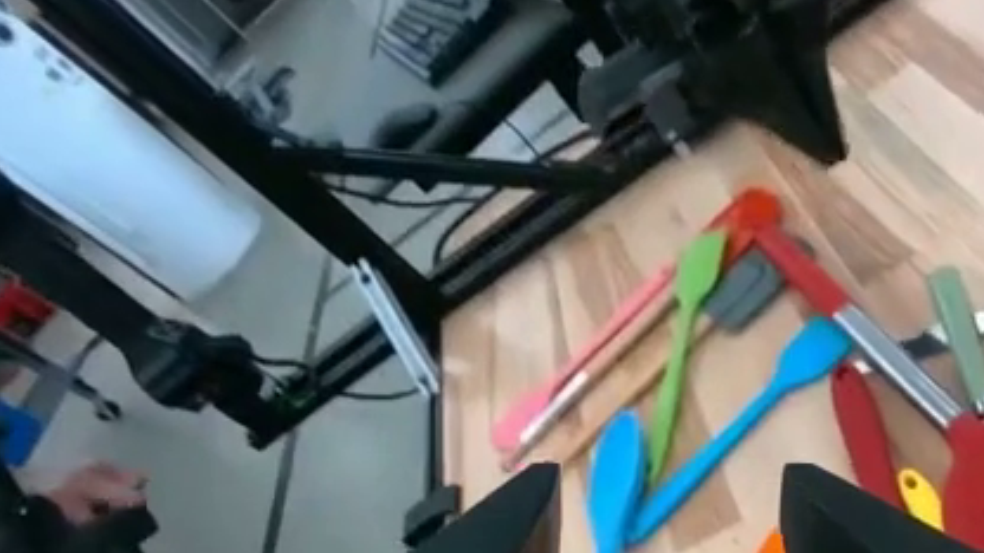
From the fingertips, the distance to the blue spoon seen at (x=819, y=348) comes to 395 mm.
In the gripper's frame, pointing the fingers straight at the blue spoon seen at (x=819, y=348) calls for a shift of 126 mm to the right and 106 mm down.
